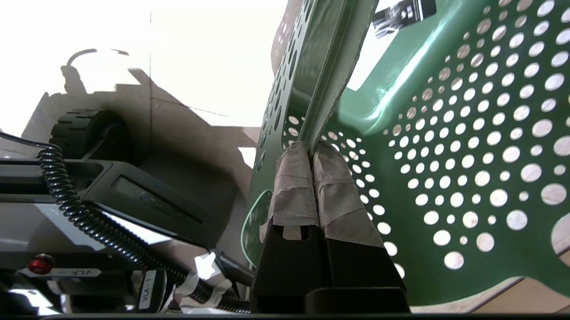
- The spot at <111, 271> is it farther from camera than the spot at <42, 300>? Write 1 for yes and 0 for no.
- 0
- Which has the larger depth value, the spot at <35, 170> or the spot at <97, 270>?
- the spot at <97, 270>
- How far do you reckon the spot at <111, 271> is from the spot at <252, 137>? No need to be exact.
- ~33 cm
